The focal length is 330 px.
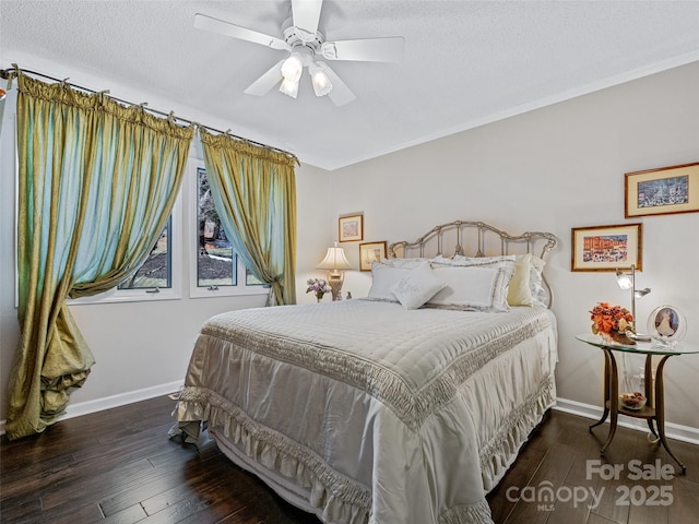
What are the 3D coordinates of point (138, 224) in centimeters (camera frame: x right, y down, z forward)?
(-182, -32, 280)

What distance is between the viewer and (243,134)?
3627mm

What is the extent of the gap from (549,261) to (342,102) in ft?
7.13

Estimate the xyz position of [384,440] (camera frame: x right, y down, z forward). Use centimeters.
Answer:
(12, 59, 108)

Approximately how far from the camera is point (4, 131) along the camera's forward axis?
90.7 inches

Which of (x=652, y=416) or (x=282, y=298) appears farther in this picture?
(x=282, y=298)

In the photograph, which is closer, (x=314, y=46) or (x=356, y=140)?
(x=314, y=46)

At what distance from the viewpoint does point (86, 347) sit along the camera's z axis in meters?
2.48

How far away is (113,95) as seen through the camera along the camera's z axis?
2.74m

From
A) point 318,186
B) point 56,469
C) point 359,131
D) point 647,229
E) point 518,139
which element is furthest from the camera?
point 318,186

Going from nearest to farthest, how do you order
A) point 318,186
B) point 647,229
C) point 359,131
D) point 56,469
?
point 56,469, point 647,229, point 359,131, point 318,186

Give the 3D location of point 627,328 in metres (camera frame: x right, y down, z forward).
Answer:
(1.72, 0.41, 2.02)

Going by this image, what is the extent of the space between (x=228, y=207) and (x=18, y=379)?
81.6 inches

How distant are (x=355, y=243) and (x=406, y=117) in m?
1.74

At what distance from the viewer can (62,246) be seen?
7.94 feet

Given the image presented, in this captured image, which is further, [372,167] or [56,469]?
[372,167]

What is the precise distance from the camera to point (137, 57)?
2338mm

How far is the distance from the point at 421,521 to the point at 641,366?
2.36 meters

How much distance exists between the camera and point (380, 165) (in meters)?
4.15

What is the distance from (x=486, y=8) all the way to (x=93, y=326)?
11.8ft

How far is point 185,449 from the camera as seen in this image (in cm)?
209

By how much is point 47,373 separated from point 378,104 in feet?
11.0

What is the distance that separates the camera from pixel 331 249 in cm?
434
